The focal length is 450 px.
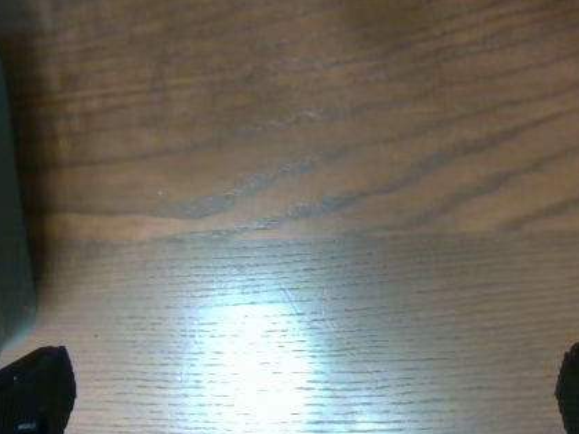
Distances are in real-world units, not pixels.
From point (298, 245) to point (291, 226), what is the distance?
0.011 meters

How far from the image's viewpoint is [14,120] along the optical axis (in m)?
0.268

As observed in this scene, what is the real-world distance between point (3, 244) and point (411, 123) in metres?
0.225

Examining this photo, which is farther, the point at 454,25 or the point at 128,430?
the point at 128,430

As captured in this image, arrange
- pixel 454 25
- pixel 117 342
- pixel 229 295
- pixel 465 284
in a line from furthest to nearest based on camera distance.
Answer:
pixel 117 342 > pixel 229 295 > pixel 465 284 > pixel 454 25

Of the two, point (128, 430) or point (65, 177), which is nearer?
point (65, 177)

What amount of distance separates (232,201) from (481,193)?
0.429 feet

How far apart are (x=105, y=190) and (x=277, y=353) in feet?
0.447

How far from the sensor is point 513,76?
0.673ft

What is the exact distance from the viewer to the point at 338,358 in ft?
0.823

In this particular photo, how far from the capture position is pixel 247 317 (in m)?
0.259

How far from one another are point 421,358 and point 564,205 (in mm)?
109

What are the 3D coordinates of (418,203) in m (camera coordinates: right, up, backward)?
(0.066, 0.007, -0.226)

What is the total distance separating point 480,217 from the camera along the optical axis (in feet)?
0.722

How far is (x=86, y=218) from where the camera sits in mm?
270

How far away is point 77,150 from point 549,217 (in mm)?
257

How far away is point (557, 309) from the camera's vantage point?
21.9 centimetres

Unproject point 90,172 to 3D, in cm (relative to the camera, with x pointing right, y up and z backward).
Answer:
(-11.3, 2.5, -26.4)

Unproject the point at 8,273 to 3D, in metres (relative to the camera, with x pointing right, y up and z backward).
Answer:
(-0.153, -0.031, -0.254)

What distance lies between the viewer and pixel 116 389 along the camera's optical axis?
0.944 ft

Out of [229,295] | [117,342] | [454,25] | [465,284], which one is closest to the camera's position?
[454,25]

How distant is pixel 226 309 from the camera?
260 millimetres

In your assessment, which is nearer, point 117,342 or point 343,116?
point 343,116
